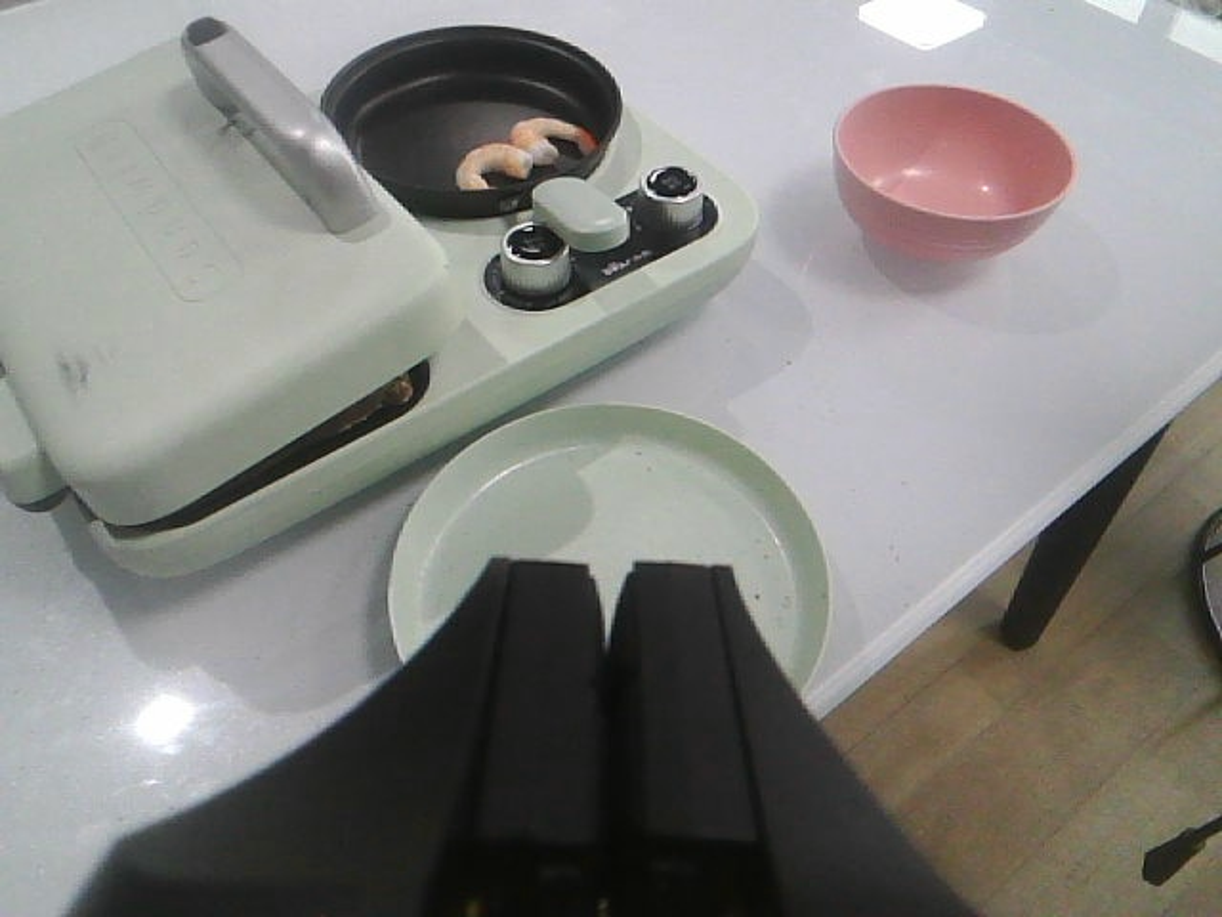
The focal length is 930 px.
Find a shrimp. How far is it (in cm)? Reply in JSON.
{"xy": [493, 157], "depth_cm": 51.5}
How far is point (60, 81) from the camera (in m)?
0.66
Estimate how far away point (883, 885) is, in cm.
6.6
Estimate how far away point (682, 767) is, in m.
0.08
